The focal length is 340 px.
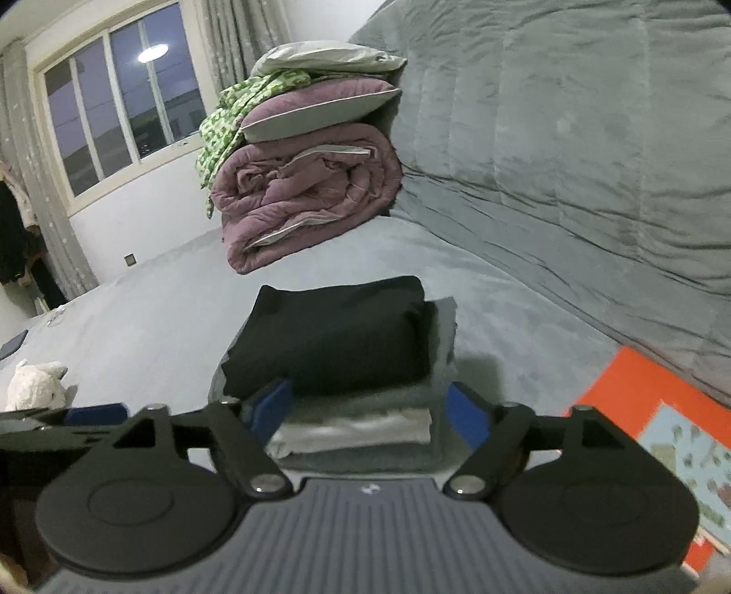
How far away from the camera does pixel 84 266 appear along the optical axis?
1818mm

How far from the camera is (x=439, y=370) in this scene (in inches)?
9.64

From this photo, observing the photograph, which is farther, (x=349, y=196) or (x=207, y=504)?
(x=349, y=196)

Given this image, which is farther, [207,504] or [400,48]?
[400,48]

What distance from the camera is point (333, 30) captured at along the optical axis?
3.863 ft

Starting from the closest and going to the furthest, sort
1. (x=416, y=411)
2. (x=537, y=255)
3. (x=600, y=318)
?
(x=416, y=411) < (x=600, y=318) < (x=537, y=255)

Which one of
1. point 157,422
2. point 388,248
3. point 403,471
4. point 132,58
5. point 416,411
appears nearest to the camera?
point 157,422

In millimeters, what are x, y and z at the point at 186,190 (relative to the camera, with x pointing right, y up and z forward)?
(-1248, 775, 1997)

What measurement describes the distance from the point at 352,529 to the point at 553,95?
0.531 m

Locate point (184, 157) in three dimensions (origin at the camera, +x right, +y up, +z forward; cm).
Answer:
(-125.4, 99.4, 192.4)

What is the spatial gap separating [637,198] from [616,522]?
1.317ft

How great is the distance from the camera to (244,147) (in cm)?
73.5

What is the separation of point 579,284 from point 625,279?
7.1cm

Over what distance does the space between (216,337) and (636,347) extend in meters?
0.643

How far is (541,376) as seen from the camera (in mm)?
329

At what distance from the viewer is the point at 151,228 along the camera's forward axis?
6.575 ft

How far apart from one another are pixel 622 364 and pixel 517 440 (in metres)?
0.326

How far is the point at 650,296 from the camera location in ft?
0.949

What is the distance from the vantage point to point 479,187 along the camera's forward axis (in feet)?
1.889

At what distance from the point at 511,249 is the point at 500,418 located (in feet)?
1.565

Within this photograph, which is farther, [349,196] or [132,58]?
[132,58]

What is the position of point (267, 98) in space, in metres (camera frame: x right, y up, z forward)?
(-0.242, 0.490, 0.679)

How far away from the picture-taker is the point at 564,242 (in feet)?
1.371
